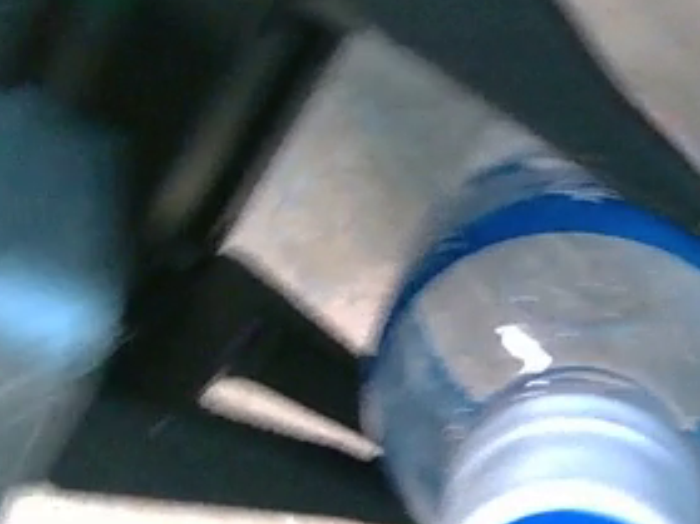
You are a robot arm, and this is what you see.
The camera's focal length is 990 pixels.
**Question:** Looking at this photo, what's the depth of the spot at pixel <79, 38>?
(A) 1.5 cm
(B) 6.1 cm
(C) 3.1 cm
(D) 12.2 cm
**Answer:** D

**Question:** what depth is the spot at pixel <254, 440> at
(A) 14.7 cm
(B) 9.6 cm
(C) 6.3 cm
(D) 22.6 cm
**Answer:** A

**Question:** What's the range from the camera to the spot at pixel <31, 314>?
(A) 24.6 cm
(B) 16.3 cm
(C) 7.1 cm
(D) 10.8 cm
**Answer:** C

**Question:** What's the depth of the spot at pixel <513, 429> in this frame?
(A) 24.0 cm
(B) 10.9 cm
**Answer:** B

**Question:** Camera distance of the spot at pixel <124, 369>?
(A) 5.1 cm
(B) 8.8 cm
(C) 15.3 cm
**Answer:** C

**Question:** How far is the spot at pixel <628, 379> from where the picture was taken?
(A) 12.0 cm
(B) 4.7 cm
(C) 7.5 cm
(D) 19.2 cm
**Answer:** A

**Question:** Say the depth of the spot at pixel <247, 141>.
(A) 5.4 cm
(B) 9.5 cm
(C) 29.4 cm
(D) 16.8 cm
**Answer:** D

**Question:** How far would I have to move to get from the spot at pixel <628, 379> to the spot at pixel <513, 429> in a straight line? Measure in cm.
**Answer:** 2.0 cm

